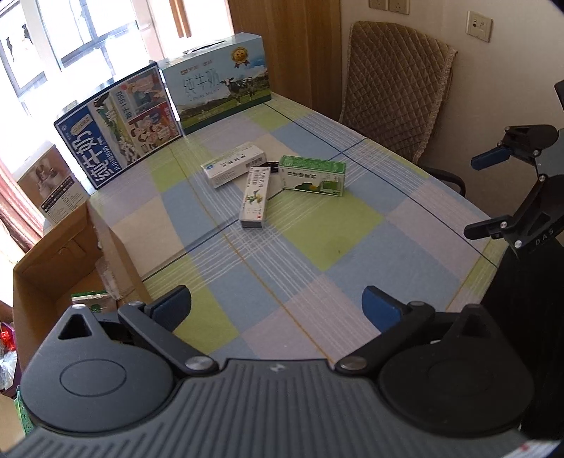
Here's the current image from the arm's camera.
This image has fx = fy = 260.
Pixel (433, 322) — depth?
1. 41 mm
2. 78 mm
2
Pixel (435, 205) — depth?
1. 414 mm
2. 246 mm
1
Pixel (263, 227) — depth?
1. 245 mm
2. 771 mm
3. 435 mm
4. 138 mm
3
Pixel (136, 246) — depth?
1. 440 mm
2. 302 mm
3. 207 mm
1
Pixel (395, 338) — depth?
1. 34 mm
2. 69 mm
2
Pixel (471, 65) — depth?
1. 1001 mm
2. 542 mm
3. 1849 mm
2
